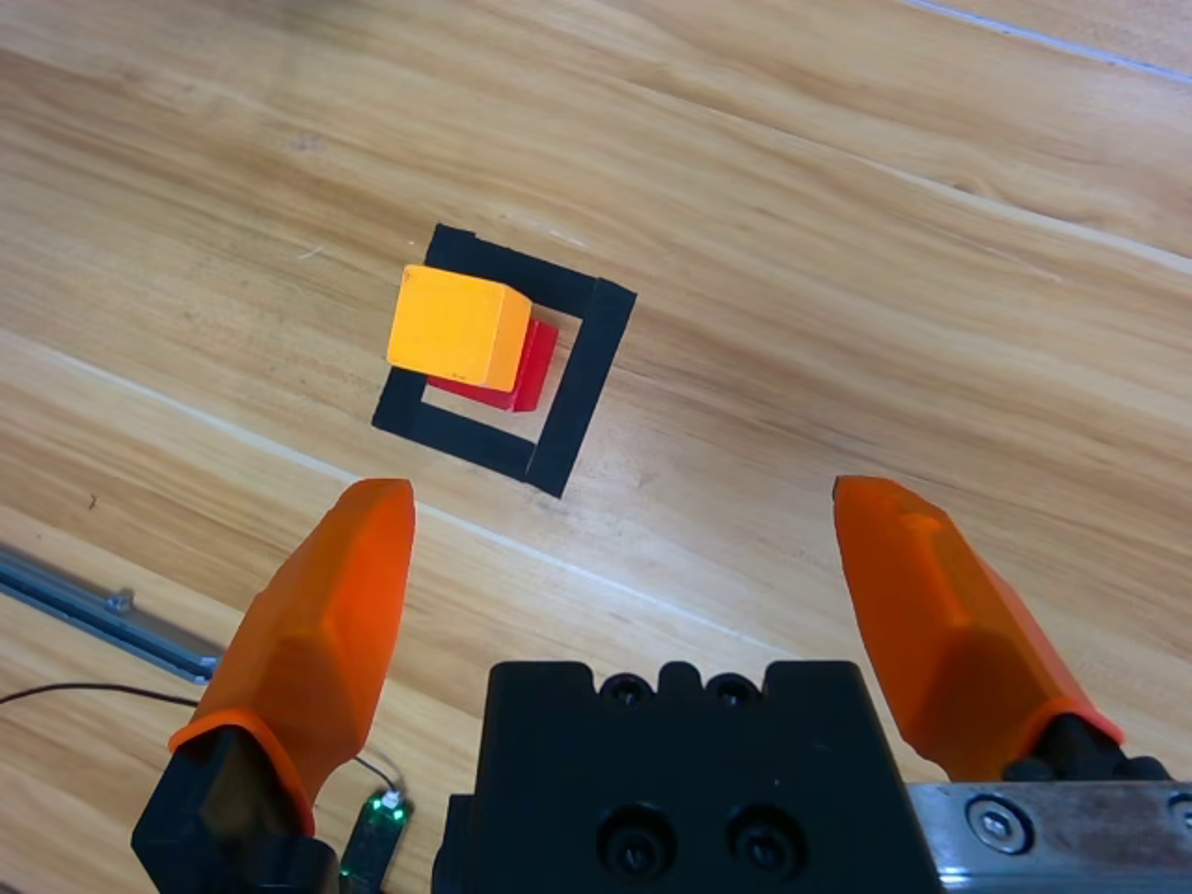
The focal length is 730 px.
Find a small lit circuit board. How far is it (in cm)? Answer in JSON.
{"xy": [377, 824], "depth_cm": 36.5}
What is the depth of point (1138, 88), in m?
0.297
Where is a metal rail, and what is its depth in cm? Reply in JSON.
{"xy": [94, 617], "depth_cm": 37.9}
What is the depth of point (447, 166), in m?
0.345
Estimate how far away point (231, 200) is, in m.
0.364
